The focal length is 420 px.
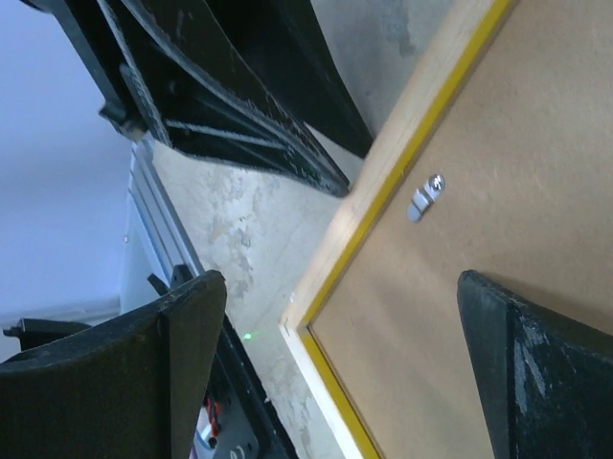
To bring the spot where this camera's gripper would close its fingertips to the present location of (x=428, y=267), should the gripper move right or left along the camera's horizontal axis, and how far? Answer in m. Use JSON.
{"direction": "right", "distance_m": 0.038}

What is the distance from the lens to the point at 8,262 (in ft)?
1.809

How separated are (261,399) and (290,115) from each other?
0.765 feet

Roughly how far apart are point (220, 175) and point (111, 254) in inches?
14.16

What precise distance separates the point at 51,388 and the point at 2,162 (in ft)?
1.653

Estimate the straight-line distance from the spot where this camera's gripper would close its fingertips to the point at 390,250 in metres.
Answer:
0.047

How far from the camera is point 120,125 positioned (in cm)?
17.7

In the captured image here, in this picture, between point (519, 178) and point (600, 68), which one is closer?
point (600, 68)

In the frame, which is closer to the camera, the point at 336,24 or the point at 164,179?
the point at 336,24

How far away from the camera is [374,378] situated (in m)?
0.202

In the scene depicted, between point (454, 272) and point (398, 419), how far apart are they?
0.081 metres

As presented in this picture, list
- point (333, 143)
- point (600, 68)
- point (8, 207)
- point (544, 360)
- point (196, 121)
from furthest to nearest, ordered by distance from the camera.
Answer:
point (8, 207)
point (333, 143)
point (196, 121)
point (600, 68)
point (544, 360)

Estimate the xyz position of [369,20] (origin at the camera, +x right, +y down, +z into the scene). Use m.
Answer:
(0.030, -0.098, 0.193)

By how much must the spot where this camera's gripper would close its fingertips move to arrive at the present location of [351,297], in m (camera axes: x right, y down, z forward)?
(0.010, 0.017, 0.062)

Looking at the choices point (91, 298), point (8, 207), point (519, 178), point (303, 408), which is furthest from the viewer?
point (91, 298)

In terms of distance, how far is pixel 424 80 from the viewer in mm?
153

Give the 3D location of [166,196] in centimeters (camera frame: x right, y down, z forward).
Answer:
(-15.0, -3.5, 46.3)

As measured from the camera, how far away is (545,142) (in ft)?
0.418

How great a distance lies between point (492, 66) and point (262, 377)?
0.853 feet

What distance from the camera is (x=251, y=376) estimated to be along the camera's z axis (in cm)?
32.7

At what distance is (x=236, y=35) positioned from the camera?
166 mm

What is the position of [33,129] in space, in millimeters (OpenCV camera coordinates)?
(-286, -105, 464)

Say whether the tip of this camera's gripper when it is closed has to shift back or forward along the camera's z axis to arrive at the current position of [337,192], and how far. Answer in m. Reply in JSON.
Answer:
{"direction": "forward", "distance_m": 0.038}

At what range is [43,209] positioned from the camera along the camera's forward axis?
20.82 inches

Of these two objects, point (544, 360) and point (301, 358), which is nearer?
point (544, 360)

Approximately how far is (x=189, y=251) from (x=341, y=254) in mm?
248

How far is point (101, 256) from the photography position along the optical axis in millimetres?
616
